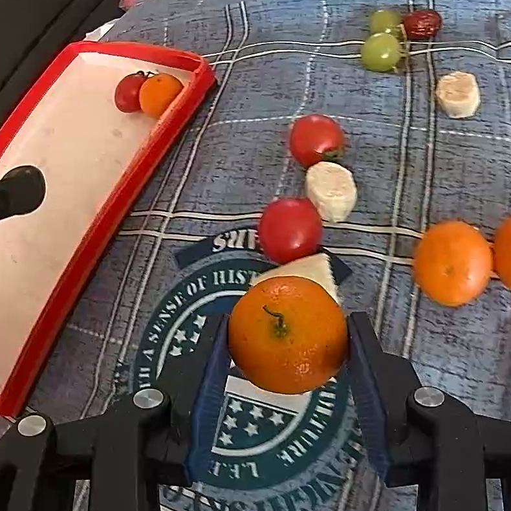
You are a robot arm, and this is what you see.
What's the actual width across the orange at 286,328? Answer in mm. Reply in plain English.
From the image, the width of the orange at 286,328 is estimated at 33 millimetres.

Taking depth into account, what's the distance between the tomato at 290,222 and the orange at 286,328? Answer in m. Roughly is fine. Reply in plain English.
As the crow flies, the tomato at 290,222 to the orange at 286,328 is 0.09 metres.

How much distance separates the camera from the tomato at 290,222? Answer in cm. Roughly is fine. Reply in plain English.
The camera is separated from the tomato at 290,222 by 19 centimetres.

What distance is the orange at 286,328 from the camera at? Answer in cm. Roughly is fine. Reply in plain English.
From the lens, the orange at 286,328 is about 10 centimetres away.

